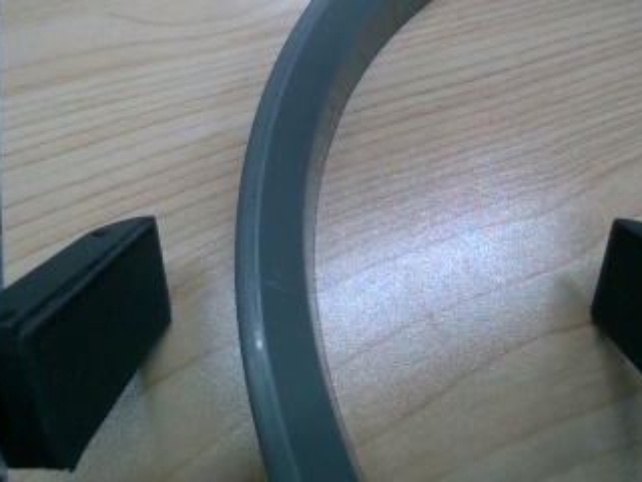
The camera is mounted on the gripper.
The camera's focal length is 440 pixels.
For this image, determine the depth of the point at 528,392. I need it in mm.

approx. 87 mm

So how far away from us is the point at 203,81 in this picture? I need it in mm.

approx. 123 mm

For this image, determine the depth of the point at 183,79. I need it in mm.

approx. 123 mm

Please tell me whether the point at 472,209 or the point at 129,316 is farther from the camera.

the point at 472,209

